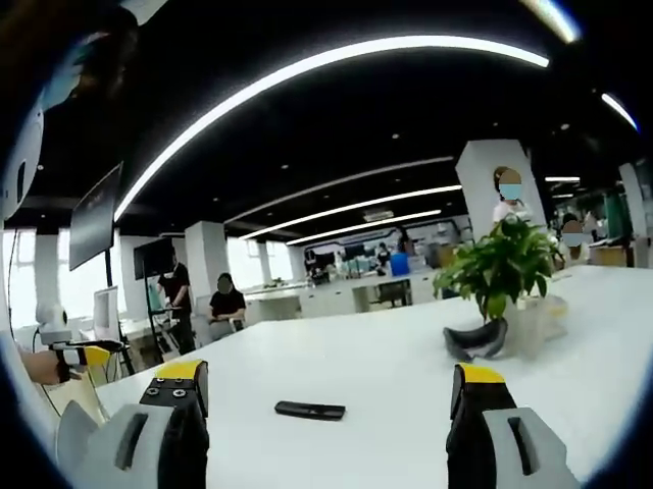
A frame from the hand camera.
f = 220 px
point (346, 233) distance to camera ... 555 cm
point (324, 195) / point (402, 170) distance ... 159 cm
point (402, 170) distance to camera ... 342 cm
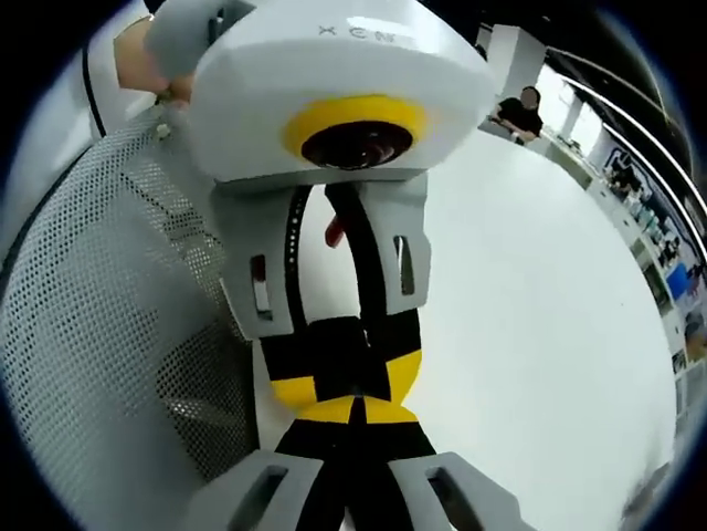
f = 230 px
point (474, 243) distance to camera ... 24 cm
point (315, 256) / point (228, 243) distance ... 12 cm
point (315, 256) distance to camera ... 20 cm
